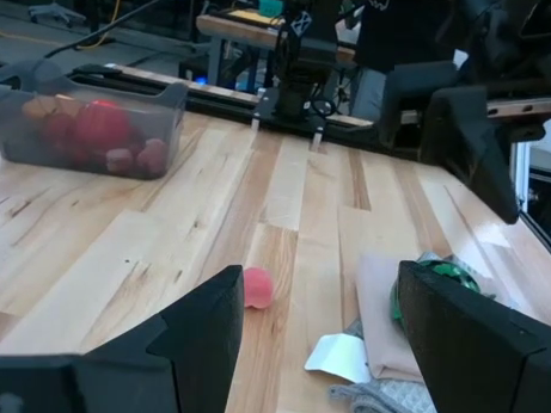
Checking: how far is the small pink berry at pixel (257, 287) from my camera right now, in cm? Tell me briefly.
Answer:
The distance between the lens and the small pink berry at pixel (257, 287) is 29.6 centimetres.
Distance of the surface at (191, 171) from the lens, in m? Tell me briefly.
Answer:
The camera is separated from the surface at (191, 171) by 0.484 metres.
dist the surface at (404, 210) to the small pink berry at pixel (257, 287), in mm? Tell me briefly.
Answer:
From the surface at (404, 210) to the small pink berry at pixel (257, 287) it is 284 millimetres.
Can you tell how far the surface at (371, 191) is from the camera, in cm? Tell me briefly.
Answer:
In camera coordinates, the surface at (371, 191) has a depth of 53.6 centimetres.
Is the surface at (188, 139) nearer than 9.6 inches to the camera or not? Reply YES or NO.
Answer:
NO
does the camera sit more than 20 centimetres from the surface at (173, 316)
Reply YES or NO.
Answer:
NO
